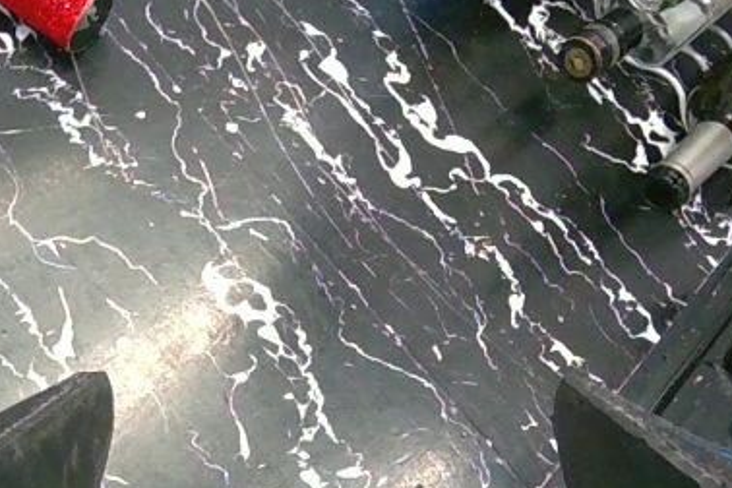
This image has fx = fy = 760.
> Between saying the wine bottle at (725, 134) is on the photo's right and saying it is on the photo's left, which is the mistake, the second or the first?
The second.
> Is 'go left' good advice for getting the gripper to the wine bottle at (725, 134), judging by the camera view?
No.
